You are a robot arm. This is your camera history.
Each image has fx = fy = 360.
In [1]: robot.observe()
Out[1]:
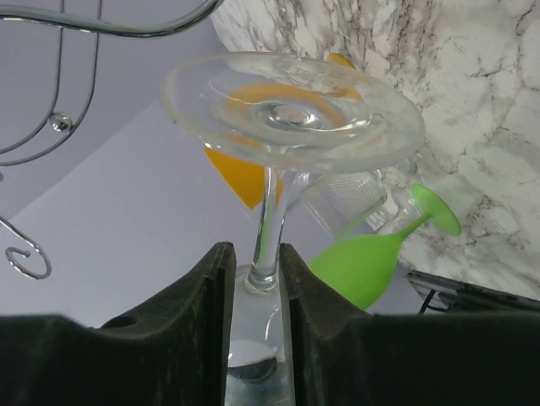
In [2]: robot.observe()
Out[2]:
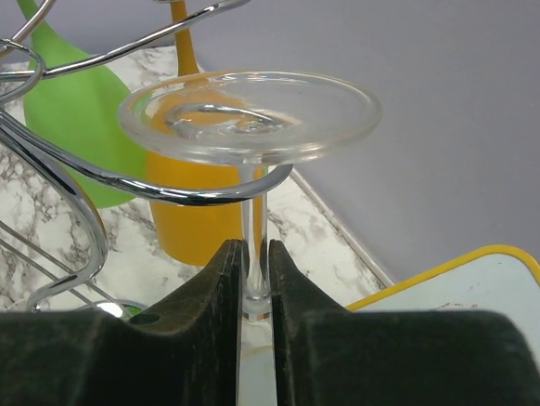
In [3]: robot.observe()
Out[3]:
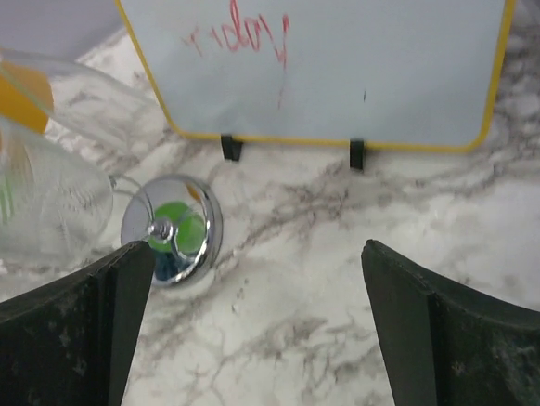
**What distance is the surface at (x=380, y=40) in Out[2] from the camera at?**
402 mm

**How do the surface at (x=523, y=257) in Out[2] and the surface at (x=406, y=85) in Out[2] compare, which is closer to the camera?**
the surface at (x=523, y=257) in Out[2]

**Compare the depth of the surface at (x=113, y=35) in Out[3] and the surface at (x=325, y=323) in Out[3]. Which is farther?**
the surface at (x=113, y=35) in Out[3]

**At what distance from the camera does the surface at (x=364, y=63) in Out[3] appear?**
310 mm

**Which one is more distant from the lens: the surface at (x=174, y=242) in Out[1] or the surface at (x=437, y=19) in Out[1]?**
the surface at (x=174, y=242) in Out[1]

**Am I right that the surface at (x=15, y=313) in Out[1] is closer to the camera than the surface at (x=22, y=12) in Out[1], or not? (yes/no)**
no

